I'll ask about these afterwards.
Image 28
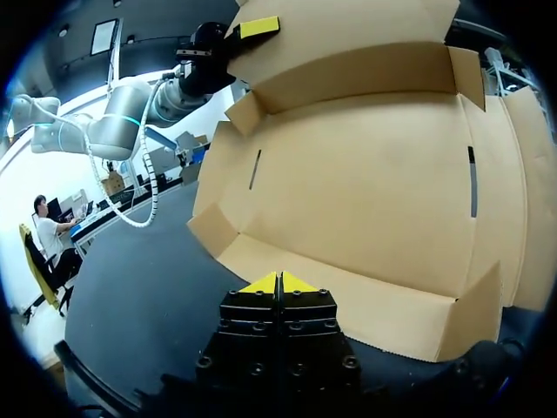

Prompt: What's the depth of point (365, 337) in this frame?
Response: Roughly 6.8 cm.

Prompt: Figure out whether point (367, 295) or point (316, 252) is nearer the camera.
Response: Point (367, 295).

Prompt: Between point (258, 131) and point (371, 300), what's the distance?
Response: Roughly 19.3 cm.

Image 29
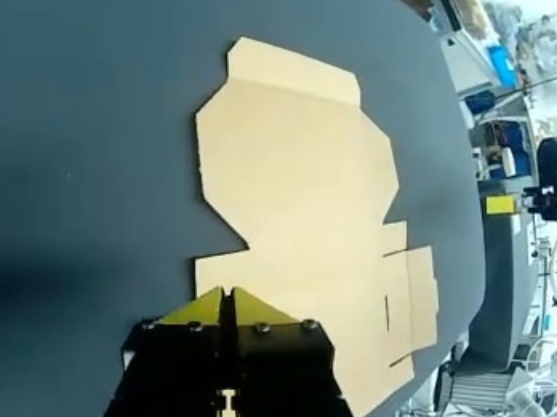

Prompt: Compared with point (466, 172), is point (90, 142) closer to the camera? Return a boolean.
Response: True

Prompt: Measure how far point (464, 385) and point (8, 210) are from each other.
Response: Roughly 217.8 cm.

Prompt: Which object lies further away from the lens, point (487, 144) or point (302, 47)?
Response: Point (487, 144).

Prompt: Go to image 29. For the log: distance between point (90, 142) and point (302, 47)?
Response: Roughly 25.0 cm.

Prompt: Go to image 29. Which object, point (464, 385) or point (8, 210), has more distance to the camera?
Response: Point (464, 385).

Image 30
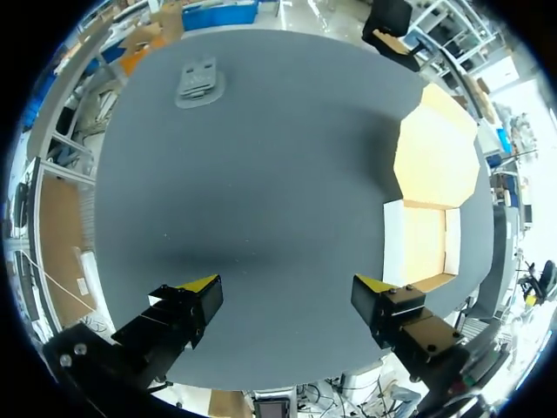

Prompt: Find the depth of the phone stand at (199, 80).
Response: Roughly 19.6 cm.

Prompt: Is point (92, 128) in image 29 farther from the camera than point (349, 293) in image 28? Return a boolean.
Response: True

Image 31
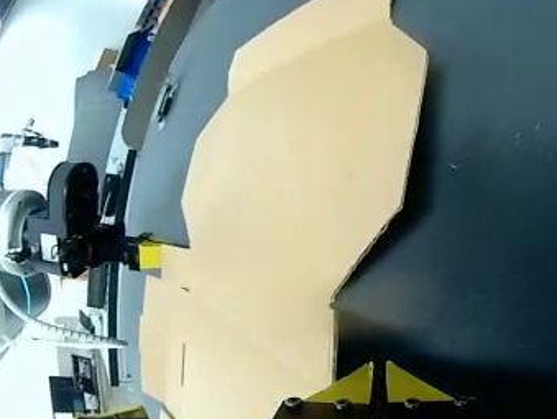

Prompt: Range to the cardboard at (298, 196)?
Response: Roughly 17.2 cm.

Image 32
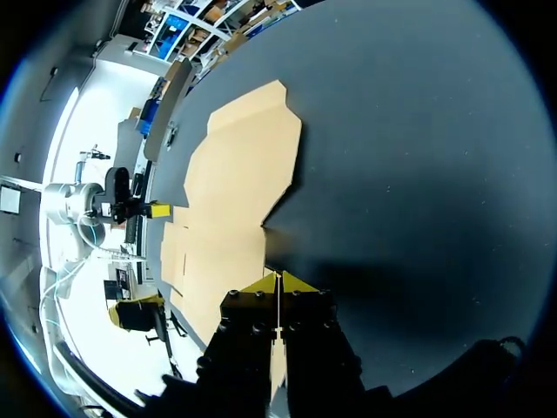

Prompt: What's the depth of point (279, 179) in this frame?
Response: Roughly 17.1 cm.

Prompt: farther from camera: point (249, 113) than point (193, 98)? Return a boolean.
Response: False

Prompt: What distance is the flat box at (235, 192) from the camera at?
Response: Roughly 21.6 cm.

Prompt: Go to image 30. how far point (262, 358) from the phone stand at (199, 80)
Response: Roughly 42.2 cm.

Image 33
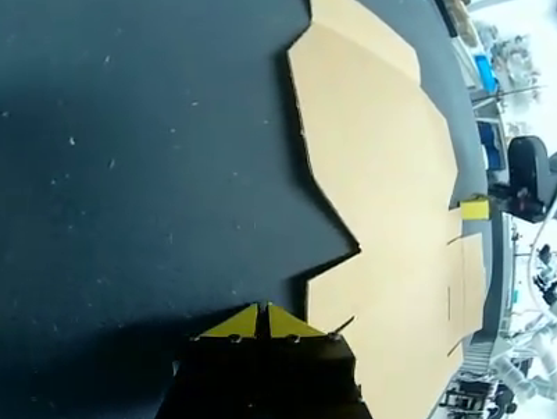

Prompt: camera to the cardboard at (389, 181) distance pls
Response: Roughly 19.1 cm.

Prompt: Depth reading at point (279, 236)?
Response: Roughly 12.1 cm.

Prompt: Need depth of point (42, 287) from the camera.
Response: Roughly 6.0 cm.

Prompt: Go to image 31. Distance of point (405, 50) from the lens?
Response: Roughly 13.0 cm.

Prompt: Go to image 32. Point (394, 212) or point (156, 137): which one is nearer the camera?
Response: Point (394, 212).

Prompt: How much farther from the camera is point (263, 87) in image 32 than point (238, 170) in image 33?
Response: 10.1 cm.

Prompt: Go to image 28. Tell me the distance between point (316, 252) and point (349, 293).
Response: Roughly 4.2 cm.

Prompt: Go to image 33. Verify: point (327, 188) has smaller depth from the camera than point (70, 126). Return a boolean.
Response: False

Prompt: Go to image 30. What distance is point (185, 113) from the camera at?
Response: Roughly 21.0 cm.

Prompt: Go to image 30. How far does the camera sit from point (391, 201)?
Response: Roughly 25.8 cm.

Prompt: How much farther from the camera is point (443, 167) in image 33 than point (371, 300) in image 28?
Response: 19.9 cm.

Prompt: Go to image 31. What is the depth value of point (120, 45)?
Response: Roughly 297.9 cm.

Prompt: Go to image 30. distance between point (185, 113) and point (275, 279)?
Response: Roughly 26.6 cm.

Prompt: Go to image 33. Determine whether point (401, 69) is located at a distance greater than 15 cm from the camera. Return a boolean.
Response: True

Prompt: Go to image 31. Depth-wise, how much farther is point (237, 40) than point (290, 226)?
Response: Roughly 17.0 cm.

